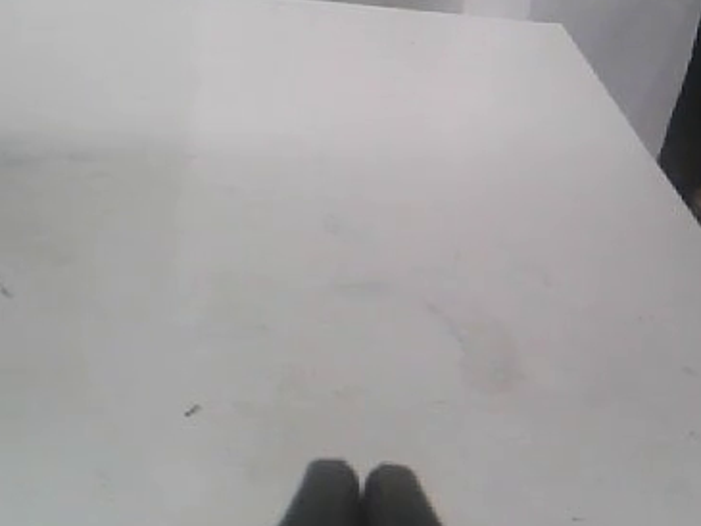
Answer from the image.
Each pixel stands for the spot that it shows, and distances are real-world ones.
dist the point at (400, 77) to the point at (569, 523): 367 millimeters
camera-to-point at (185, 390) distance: 355 millimeters
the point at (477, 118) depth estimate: 585 millimeters
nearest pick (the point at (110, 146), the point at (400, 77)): The point at (110, 146)
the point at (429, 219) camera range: 478 millimeters
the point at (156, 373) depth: 361 millimeters
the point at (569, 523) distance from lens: 325 millimeters
